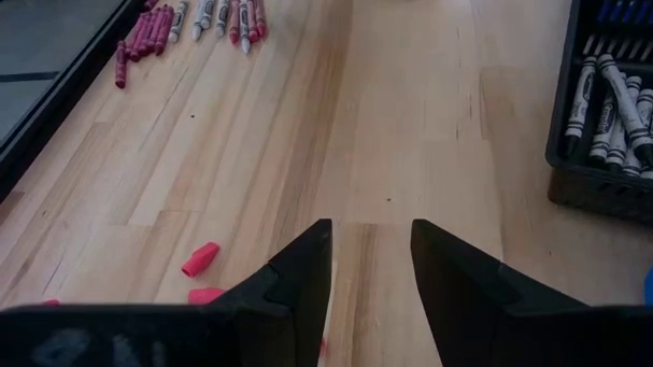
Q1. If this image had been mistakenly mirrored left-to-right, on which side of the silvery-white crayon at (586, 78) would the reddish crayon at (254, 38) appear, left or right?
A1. right

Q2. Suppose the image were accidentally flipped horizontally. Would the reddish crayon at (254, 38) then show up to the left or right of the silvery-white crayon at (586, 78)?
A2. right

